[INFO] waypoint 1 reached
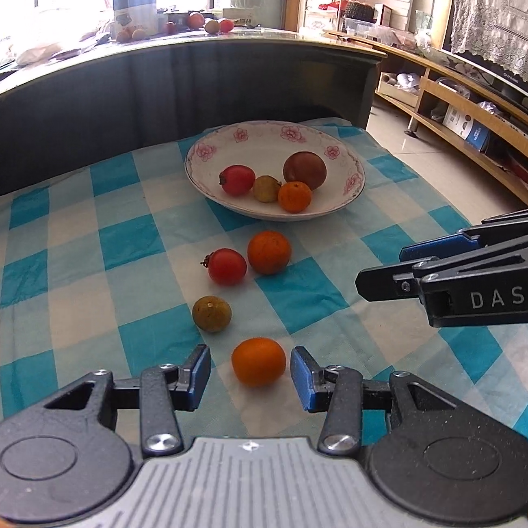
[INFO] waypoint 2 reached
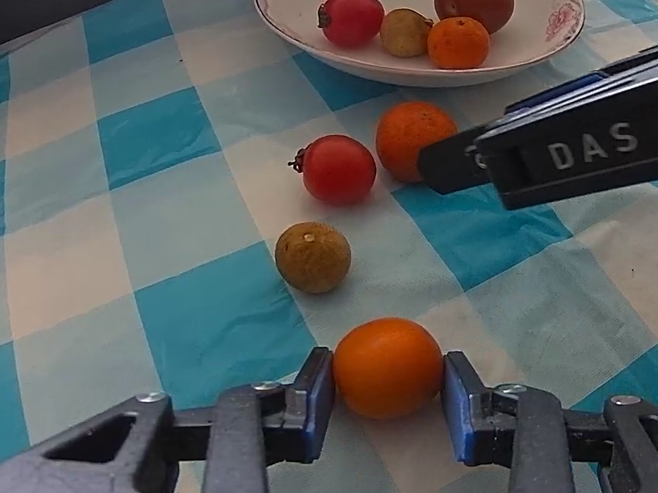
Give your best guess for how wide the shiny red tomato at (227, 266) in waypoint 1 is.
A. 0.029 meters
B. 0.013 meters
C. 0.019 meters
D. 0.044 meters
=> A
